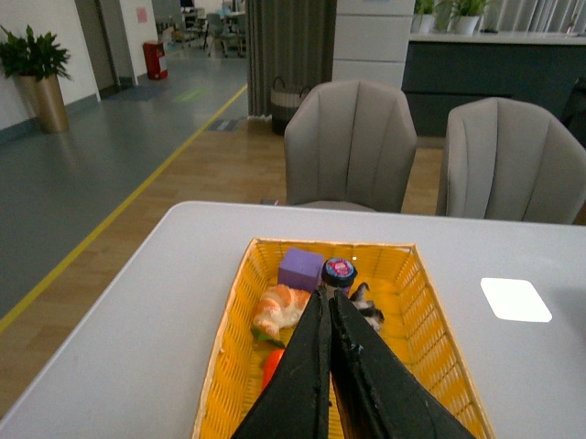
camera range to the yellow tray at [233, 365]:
0.429 metres.
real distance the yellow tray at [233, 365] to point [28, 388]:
0.270 metres.
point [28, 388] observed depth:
0.459 metres.
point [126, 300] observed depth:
0.594 metres.
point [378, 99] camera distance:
1.157 metres.
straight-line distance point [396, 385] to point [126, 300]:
0.610 metres.
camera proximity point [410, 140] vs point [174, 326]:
Point [174, 326].
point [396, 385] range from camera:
0.065 metres.
